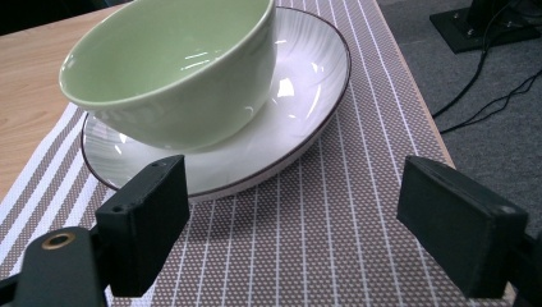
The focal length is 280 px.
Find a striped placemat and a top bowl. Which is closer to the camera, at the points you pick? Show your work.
Striped placemat: pixel (299, 242), depth ≈ 13.6 cm
Top bowl: pixel (166, 70), depth ≈ 20.2 cm
Comparison: 13.6 < 20.2
Closer: striped placemat
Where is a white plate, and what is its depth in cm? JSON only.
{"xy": [228, 166], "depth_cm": 16.9}
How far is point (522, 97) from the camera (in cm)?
93.2
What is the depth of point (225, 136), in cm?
16.1
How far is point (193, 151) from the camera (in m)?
0.19
